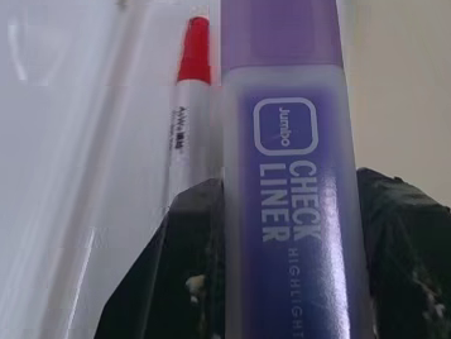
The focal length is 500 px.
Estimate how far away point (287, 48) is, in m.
0.095
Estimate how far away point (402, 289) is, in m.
0.071
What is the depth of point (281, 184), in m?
0.085
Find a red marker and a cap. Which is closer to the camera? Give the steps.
Red marker: pixel (192, 105), depth ≈ 18.2 cm
Cap: pixel (279, 6), depth ≈ 9.9 cm
Compare the depths: 9.9 < 18.2
Closer to the camera: cap
